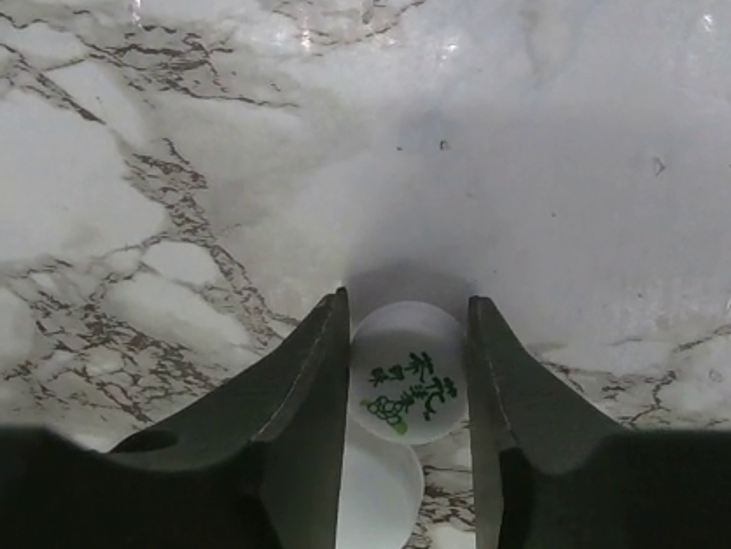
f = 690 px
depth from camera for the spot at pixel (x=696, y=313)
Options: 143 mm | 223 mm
143 mm
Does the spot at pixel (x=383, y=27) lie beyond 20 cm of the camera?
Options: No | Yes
No
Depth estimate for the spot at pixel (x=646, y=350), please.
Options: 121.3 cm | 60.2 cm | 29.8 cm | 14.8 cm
14.8 cm
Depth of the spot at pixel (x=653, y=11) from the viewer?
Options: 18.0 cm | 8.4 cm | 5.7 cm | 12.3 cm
12.3 cm
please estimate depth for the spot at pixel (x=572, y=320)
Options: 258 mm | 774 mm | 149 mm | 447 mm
149 mm
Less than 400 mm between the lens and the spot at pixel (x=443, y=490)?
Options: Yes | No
Yes
